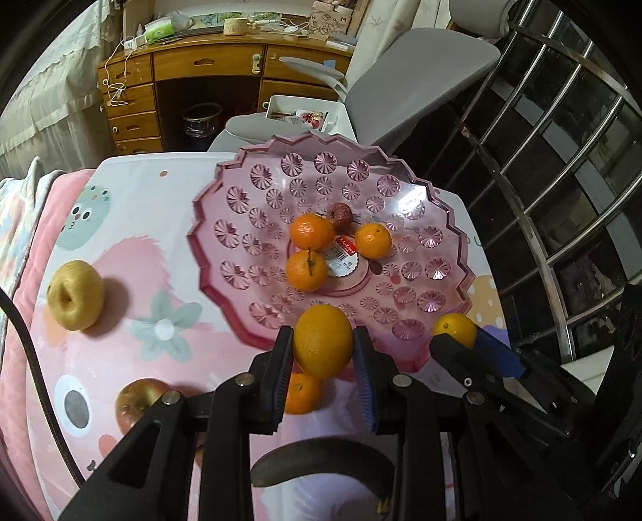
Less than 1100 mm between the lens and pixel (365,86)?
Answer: yes
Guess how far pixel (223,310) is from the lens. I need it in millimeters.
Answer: 152
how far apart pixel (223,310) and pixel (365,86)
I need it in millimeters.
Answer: 728
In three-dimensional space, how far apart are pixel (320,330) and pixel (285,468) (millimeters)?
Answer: 138
